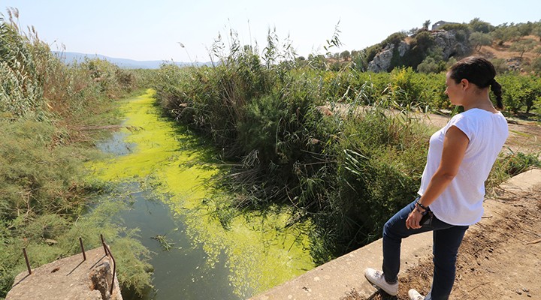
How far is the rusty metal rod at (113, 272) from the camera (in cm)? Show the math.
Edge pixels: (104, 241), (112, 294)
Physical span ~ 31.0 cm
Span in pixels = sqrt((112 - 104)**2 + (294 - 241)**2) = 54 px
Focal length ~ 260 px
Depth = focal length * physical span / span in pixels = 260 * 31.0 / 54 = 149.3 cm
